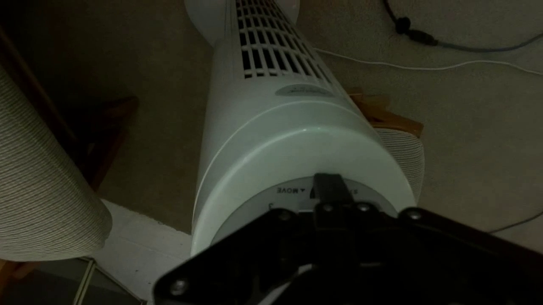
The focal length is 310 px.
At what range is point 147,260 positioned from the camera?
122.6 centimetres

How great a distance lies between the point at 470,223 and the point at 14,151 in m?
1.594

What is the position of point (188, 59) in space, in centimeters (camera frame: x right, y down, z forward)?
(-23.8, -26.3, 86.4)

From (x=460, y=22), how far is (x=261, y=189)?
0.962 meters

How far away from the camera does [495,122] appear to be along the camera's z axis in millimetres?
1081

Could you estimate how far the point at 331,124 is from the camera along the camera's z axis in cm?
16.2

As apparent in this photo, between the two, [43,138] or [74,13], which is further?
[74,13]

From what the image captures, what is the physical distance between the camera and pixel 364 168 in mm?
172

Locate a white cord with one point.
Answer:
(407, 67)

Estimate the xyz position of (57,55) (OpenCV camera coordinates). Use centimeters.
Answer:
(-57.1, -26.1, 82.2)

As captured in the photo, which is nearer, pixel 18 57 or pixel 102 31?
pixel 18 57

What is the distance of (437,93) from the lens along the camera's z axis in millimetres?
990

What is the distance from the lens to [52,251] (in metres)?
0.512

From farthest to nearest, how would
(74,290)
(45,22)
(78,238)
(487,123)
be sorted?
1. (74,290)
2. (487,123)
3. (45,22)
4. (78,238)

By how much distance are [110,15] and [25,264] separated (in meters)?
0.600

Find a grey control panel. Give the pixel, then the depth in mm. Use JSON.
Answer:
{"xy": [291, 190], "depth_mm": 166}

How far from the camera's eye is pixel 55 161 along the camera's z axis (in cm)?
46.9

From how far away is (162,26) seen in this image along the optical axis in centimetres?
81.3

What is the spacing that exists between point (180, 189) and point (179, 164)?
0.357ft
